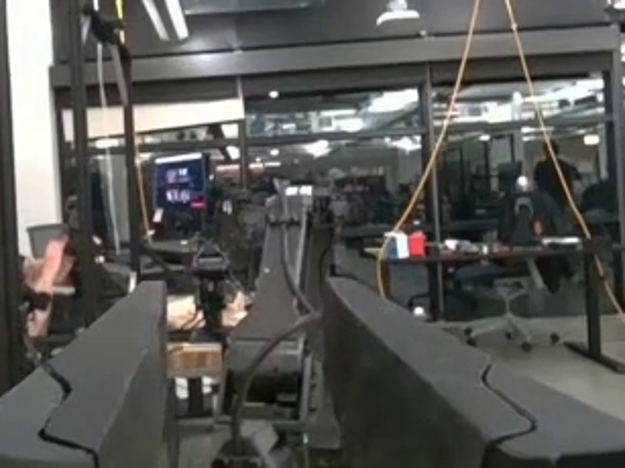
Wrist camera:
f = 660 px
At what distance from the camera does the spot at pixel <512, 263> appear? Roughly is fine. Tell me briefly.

Seen from the camera, the spot at pixel <512, 263> lies at a depth of 433 centimeters.

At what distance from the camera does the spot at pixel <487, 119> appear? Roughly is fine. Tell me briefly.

Seen from the camera, the spot at pixel <487, 119> lies at a depth of 484 centimeters.

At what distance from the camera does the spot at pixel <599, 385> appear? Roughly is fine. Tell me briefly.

Seen from the camera, the spot at pixel <599, 385> lies at a depth of 371 centimeters.

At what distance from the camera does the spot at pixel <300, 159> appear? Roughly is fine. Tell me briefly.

Seen from the camera, the spot at pixel <300, 159> lies at a depth of 473 centimeters.

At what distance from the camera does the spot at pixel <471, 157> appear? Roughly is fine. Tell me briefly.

Seen from the camera, the spot at pixel <471, 157> lies at a depth of 484 centimeters.

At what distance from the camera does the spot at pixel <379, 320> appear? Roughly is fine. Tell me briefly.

Seen from the camera, the spot at pixel <379, 320> lies at a depth of 9 centimeters.

